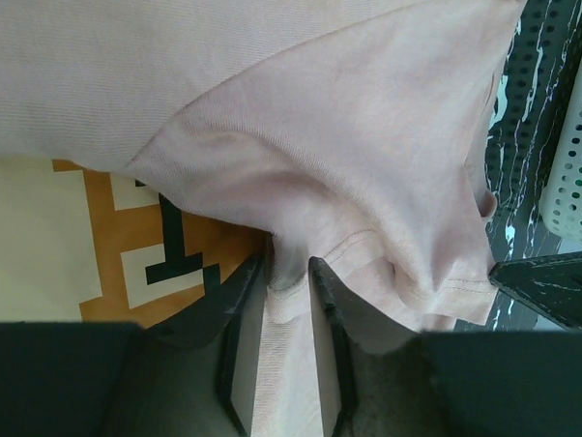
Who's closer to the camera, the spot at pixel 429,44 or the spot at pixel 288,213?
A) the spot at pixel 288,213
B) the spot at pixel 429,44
A) the spot at pixel 288,213
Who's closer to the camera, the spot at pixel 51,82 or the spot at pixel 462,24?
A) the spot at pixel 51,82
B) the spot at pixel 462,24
A) the spot at pixel 51,82
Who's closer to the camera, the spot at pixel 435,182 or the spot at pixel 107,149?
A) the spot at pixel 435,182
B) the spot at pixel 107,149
B) the spot at pixel 107,149
